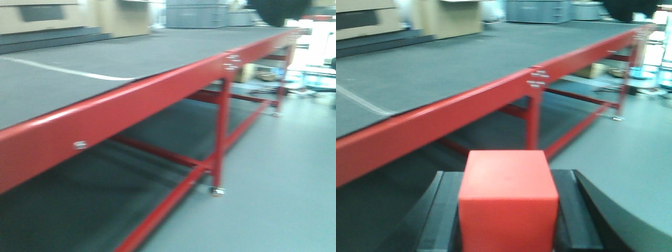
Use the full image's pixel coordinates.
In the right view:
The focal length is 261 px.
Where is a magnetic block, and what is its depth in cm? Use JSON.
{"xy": [508, 195], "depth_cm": 8.9}
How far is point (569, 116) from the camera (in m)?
2.52
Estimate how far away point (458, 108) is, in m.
0.79
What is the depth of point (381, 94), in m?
0.80
